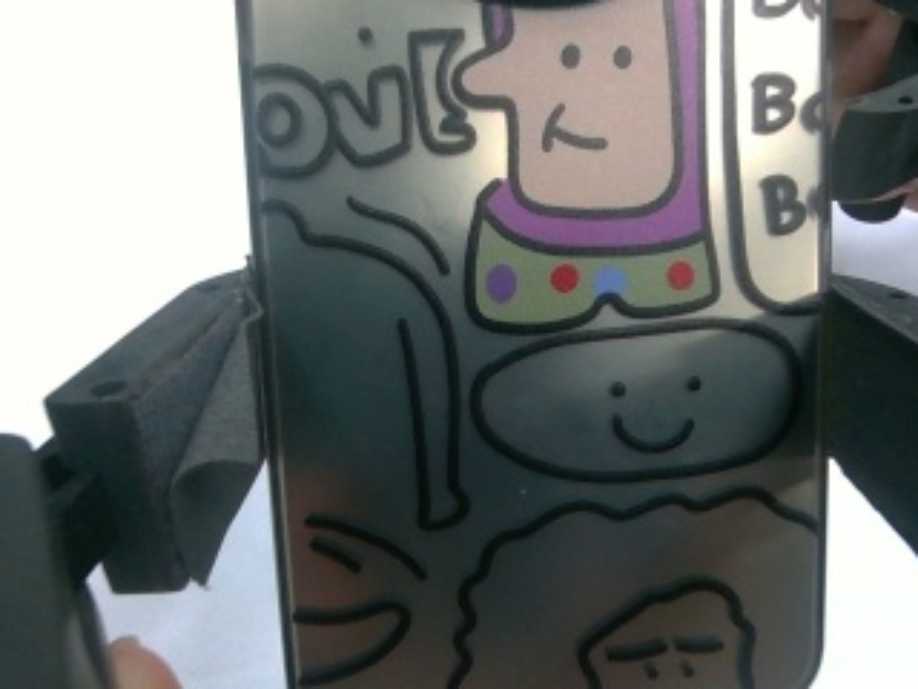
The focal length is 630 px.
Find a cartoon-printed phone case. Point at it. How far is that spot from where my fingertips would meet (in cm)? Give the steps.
Where the fingertips would meet: pixel (541, 318), depth ≈ 10.8 cm
Cartoon-printed phone case: pixel (537, 165), depth ≈ 7.9 cm
Ahead = object depth - fingertip depth = 7.9 - 10.8 = -2.9 cm
Right of the fingertips ≈ -0.2 cm
Down from the fingertips ≈ -1.8 cm
Total distance = √(ahead² + right² + down²) = √((-2.9)² + (-0.2)² + (-1.8)²) = 3.4 cm
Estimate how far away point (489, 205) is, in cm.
7.8
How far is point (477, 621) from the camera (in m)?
0.083
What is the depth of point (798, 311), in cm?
8.3
